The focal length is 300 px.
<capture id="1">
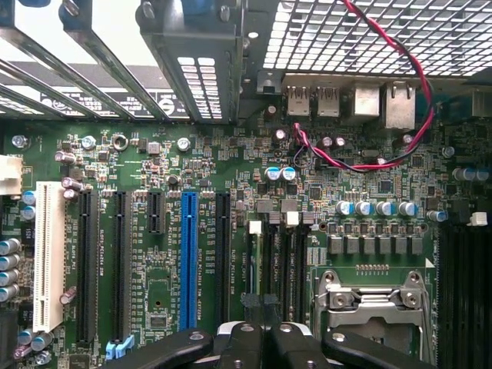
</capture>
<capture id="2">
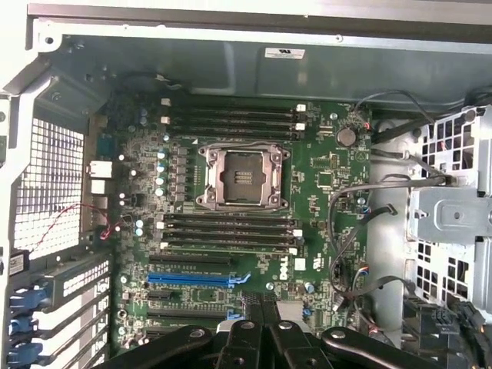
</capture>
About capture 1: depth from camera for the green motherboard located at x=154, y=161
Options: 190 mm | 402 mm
190 mm
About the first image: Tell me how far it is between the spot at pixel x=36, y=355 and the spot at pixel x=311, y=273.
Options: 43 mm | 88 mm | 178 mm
178 mm
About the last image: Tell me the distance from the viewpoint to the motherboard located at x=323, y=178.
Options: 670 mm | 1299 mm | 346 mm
346 mm
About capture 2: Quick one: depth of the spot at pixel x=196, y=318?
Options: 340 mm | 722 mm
340 mm
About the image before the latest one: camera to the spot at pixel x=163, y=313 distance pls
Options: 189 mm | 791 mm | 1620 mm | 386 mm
189 mm
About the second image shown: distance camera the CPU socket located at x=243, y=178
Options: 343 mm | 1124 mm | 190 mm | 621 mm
343 mm
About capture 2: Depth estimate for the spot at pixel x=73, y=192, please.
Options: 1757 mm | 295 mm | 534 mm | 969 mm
295 mm
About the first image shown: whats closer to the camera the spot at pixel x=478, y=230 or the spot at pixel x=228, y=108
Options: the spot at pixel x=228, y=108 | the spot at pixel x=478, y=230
the spot at pixel x=228, y=108
